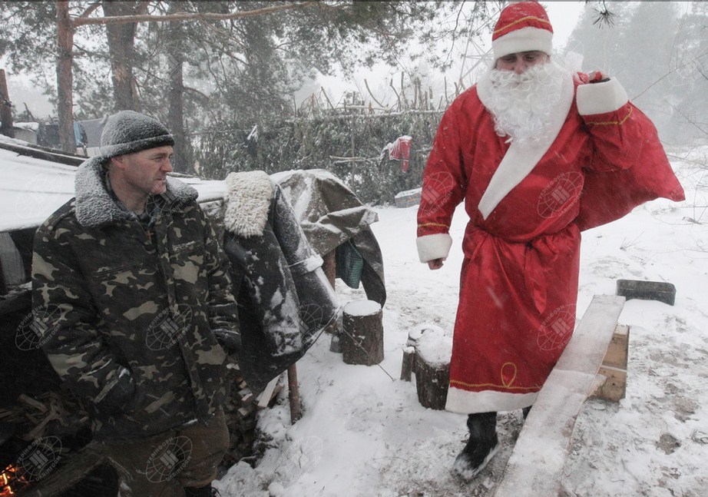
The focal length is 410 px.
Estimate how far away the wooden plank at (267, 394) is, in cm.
329.9
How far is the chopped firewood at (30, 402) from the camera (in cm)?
245.7
